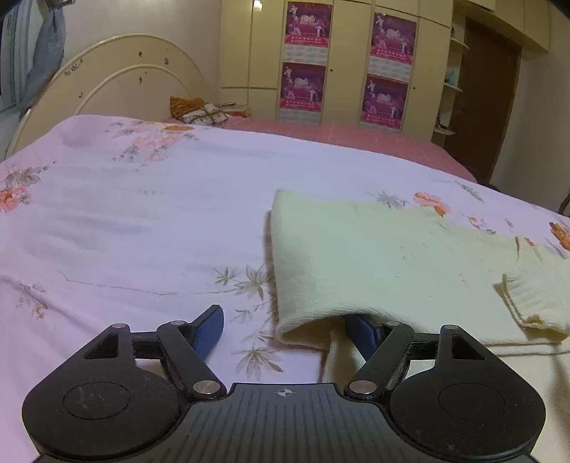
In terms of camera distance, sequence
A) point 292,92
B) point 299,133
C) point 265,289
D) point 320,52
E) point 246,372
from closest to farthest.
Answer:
point 246,372, point 265,289, point 299,133, point 320,52, point 292,92

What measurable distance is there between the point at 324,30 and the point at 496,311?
2513mm

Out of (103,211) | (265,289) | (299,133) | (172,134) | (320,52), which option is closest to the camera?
(265,289)

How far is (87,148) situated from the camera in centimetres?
32.4

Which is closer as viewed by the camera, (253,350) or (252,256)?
(253,350)

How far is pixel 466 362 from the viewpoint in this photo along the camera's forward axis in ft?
0.207

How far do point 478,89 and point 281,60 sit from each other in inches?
87.95

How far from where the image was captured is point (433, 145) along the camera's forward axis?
1.700 metres

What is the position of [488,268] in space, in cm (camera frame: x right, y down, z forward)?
(20.3, 2.1, 21.2)

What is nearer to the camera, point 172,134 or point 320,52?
point 172,134

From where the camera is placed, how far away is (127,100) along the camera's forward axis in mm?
1070

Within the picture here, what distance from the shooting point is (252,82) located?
2138mm

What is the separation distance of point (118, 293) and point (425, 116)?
2.711 m

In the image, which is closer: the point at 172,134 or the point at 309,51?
the point at 172,134

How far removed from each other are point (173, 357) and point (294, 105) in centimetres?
254.9

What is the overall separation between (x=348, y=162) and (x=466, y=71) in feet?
10.095

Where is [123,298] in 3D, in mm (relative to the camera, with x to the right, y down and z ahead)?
(-110, 34, 153)

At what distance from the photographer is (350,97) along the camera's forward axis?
2.105 meters

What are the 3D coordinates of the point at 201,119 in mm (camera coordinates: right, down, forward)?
(-559, -841, 1545)

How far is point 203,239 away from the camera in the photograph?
0.691 ft

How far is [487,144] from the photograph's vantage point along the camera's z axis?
2.411 metres

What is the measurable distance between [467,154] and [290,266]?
11.230 feet

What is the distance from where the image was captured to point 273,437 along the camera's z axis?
0.148ft
